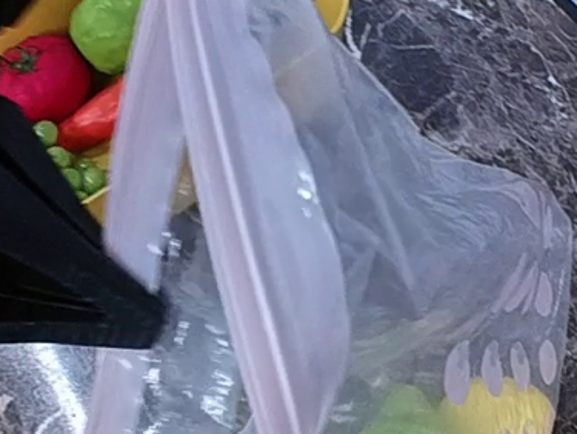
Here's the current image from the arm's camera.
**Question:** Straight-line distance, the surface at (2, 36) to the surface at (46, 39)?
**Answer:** About 43 mm

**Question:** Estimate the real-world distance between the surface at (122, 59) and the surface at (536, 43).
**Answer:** About 339 mm

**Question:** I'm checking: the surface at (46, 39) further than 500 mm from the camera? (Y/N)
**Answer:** N

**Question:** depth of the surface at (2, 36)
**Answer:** About 364 mm

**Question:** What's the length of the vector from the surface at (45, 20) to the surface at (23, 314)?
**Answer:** About 334 mm

